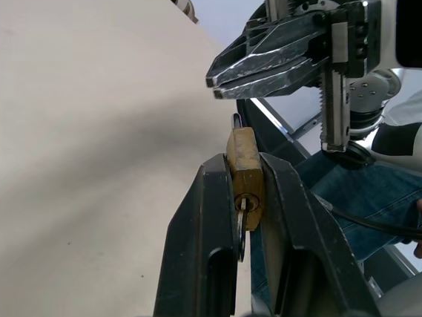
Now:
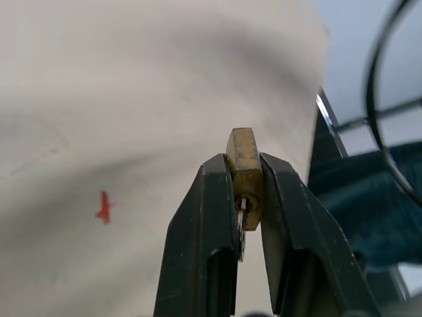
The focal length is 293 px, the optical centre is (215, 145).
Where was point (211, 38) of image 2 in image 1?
[99, 139]
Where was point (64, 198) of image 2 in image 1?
out of view
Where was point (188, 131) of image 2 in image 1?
[92, 243]
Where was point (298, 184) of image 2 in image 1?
on the gripper
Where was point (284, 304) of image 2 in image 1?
on the gripper
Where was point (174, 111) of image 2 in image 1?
[73, 232]
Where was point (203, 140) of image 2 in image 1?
[112, 243]
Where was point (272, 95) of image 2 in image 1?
[181, 158]
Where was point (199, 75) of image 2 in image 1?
[94, 181]
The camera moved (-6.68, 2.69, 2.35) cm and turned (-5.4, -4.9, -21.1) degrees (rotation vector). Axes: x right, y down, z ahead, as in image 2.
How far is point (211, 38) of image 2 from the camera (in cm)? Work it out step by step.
Match in image 1: (99, 139)
Lens distortion: small
With the camera's turn undone = (99, 139) rotated by (5.4, 4.9, 21.1) degrees = (140, 76)
Shift in x = 140 - 211 = -71 px
Pixels from centre = 140 - 215 = -75 px
Depth = (focal length · move right - pixels from centre · move ahead) / shift = (293 · (-6.68) - (-75) · 2.35) / (-71) = (-1957.24 - (-176.25)) / (-71) = -1780.99 / (-71) = 25.1 cm
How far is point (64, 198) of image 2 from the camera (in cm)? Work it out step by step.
Match in image 1: out of view, so can't triangulate
Estimated depth ≈ 12.3 cm
